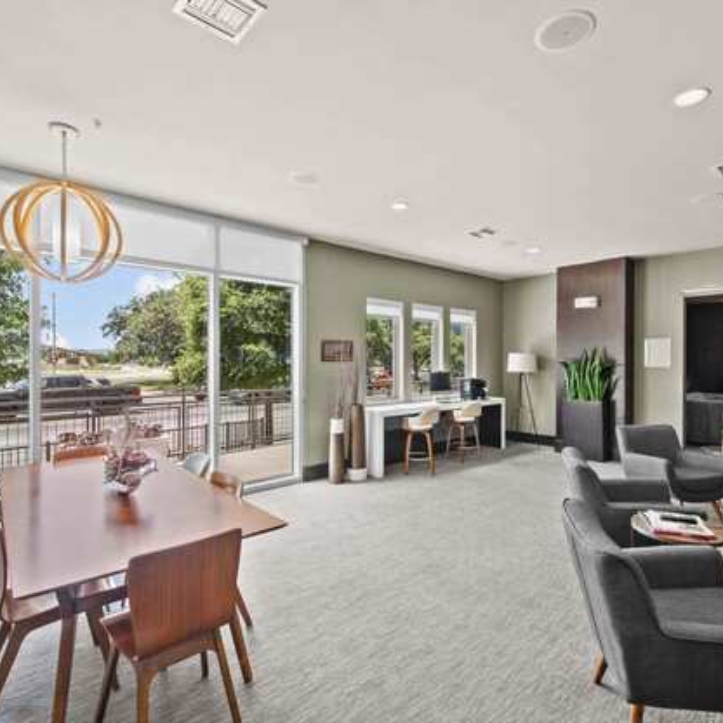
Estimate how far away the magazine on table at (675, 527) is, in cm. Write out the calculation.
Opposite edges: (644, 521), (713, 530)
Physical size ~ 36.8 cm
Size in pixels = sqrt((713 - 644)**2 + (530 - 521)**2) = 70 px
Focal length ~ 480 px
Distance = focal length * physical size / size in pixels = 480 * 36.8 / 70 = 252.3 cm
